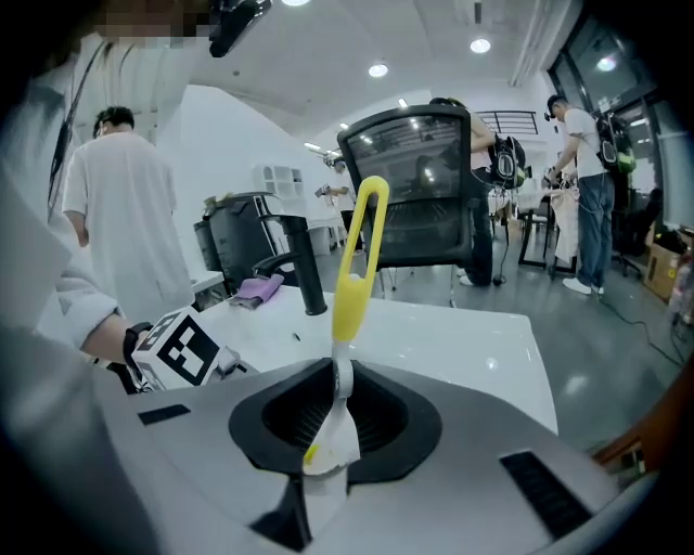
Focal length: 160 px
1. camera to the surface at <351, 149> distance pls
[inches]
20.6 in
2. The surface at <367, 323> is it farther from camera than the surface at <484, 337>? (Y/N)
Y
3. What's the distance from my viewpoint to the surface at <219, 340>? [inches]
5.8 in
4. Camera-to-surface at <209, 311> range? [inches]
16.6 in
